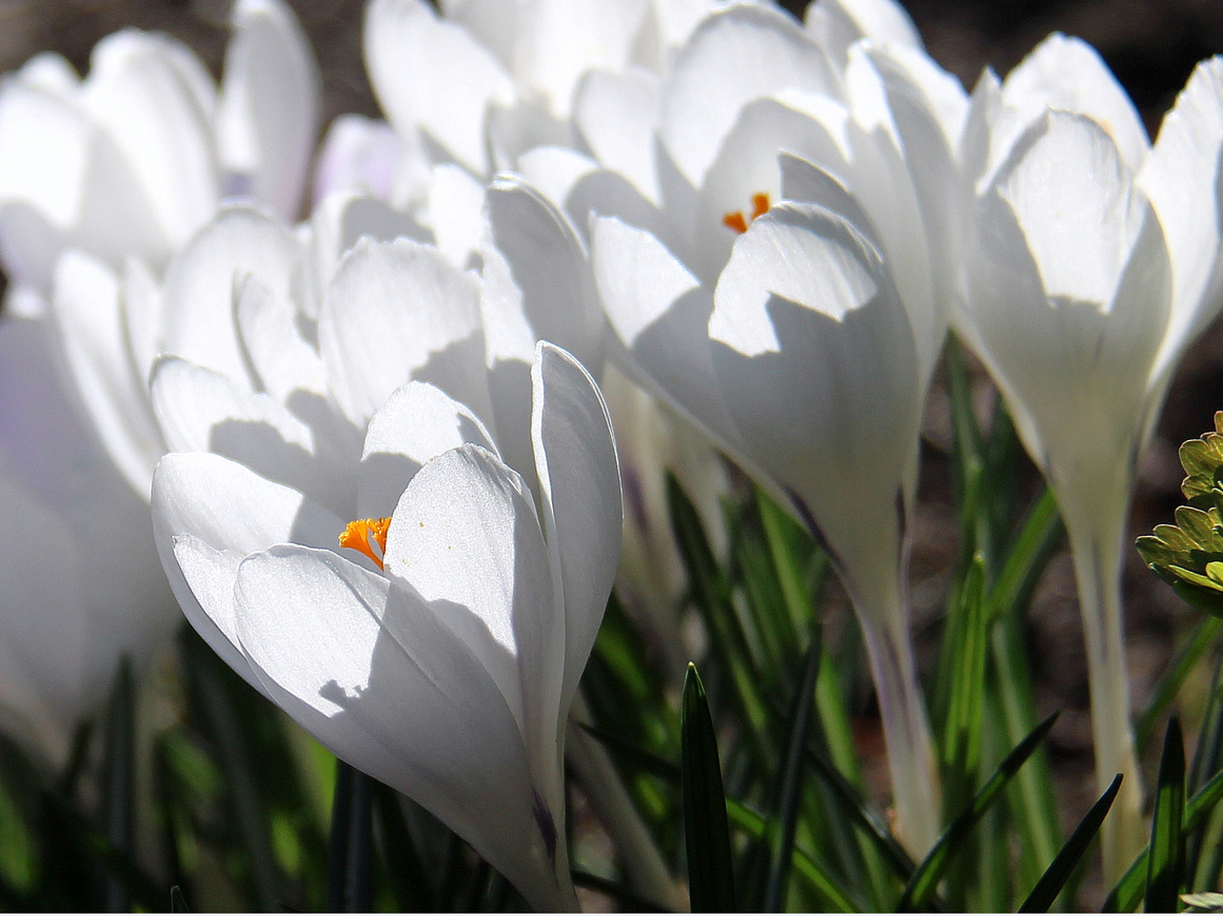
How far from the camera would you say the curved white petal at (821, 382) is? Answer: 22.7 cm
I'm curious how long the curved white petal at (821, 382) is. Answer: 5.3 cm
How far should the jaws open to grab the curved white petal at (821, 382)? Answer: 2.4 cm
